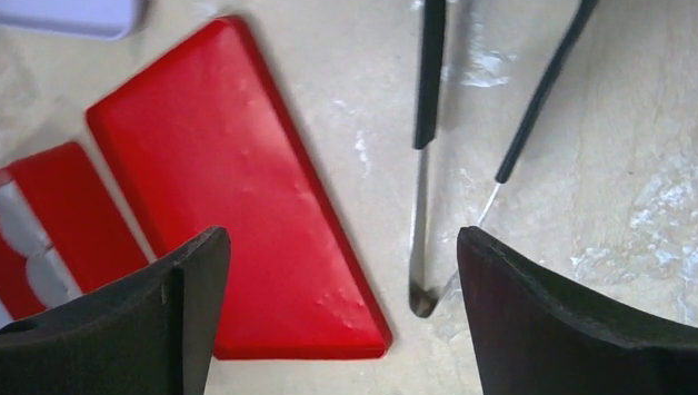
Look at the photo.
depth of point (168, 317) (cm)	10.0
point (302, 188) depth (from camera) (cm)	31.9
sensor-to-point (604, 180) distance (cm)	22.5
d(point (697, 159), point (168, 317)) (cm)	21.6
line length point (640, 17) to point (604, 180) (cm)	7.3
